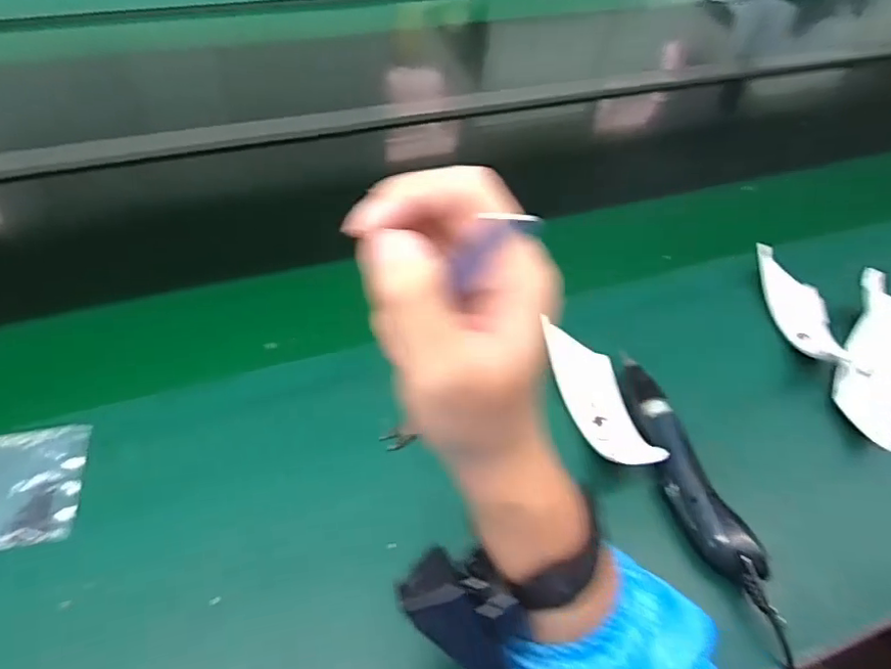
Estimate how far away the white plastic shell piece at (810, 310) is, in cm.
67.1
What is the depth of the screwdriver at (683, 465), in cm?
52.0
